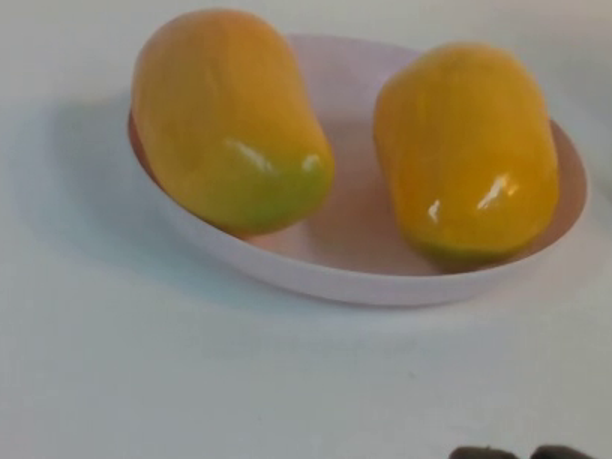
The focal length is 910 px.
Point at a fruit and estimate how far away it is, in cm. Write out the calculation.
Location: (236, 147)
Edges: (146, 155), (305, 92)
Apparent span = √((305 − 146)² + (155 − 92)²) = 171 px
Actual span ≈ 6.2 cm
Distance from the camera = focal length × actual span / apparent span = 910 × 6.2 / 171 = 33.0 cm
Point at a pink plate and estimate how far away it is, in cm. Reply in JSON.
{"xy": [347, 252], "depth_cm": 34.8}
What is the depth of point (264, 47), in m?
0.339
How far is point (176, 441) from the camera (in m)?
0.275
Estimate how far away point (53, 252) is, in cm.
33.8
